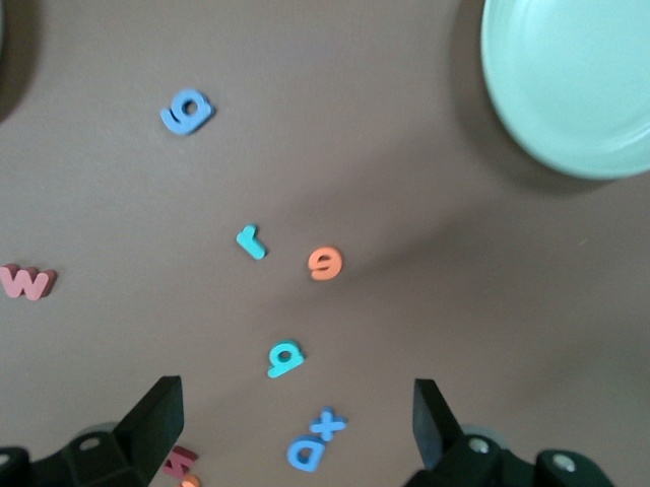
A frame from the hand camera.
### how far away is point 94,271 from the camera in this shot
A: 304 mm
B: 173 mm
A

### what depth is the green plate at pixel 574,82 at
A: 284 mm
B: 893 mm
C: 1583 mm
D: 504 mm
A

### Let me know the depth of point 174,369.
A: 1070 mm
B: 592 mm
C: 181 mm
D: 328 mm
D

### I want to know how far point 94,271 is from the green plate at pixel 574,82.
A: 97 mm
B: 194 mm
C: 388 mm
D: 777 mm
C

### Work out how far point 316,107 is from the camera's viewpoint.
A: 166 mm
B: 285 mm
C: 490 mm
B

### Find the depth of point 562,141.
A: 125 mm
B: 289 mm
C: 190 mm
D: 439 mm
B

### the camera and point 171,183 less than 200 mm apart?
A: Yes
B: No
B

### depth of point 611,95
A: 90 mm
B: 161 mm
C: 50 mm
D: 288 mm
D

